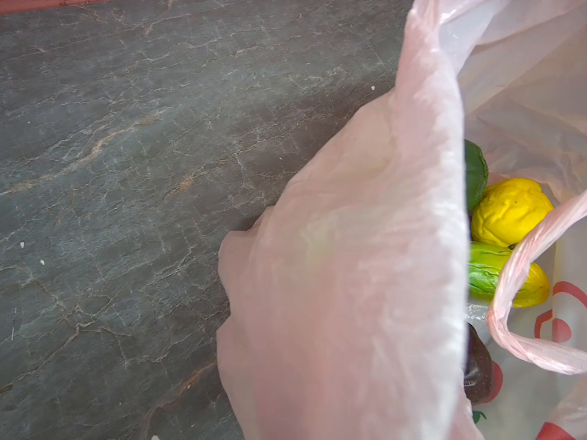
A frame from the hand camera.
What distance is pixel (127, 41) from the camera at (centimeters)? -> 41.3 centimetres
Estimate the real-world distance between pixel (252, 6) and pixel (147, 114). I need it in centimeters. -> 24.9 centimetres
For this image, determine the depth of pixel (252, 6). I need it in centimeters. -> 45.7 centimetres
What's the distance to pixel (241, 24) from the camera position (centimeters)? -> 43.9 centimetres
